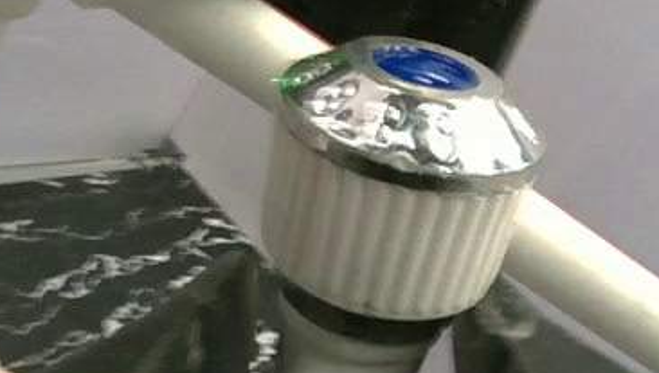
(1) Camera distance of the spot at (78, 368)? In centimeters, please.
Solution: 9.2 centimeters
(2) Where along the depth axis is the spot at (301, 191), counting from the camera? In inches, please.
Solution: 4.1 inches
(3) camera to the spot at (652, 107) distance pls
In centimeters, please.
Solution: 66.6 centimeters
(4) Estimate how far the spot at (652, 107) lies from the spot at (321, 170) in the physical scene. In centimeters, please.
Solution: 63.6 centimeters
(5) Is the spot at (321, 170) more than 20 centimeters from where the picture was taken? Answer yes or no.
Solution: no
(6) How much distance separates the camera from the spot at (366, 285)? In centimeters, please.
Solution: 10.6 centimeters
